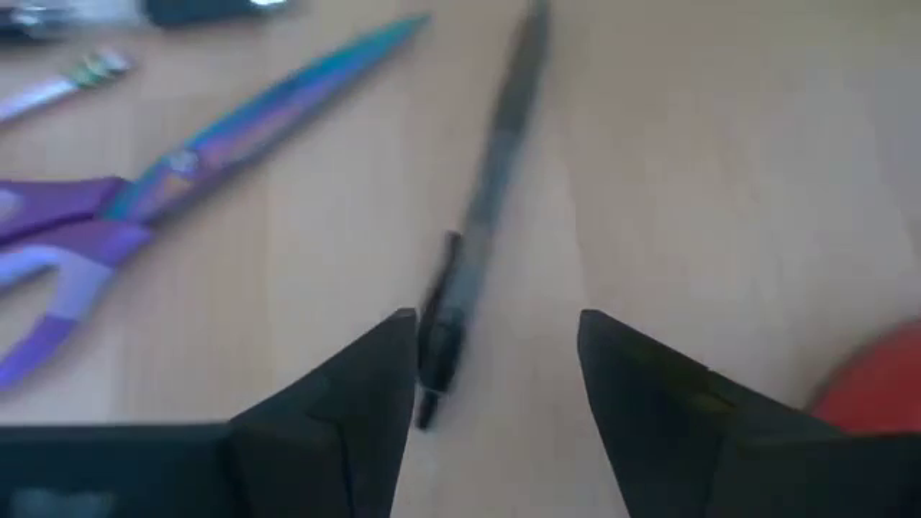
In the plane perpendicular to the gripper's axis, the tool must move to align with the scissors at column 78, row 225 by 0.126 meters left and 0.016 meters up.
